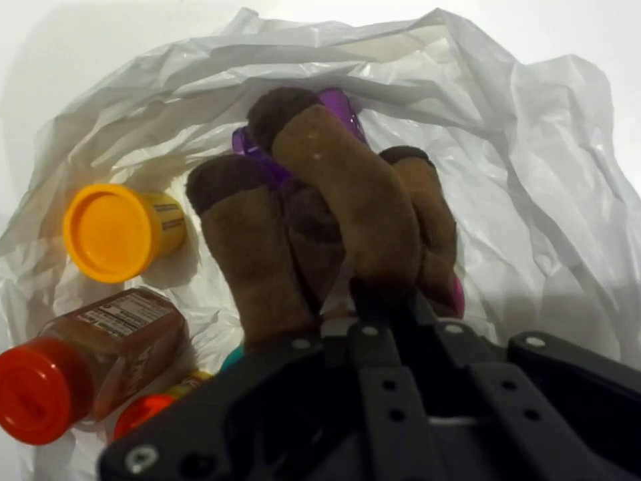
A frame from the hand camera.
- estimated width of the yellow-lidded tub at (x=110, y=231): 6 cm
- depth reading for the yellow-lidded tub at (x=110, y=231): 25 cm
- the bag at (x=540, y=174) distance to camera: 19 cm
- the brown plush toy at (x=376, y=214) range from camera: 14 cm
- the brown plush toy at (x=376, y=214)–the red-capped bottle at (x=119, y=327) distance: 16 cm
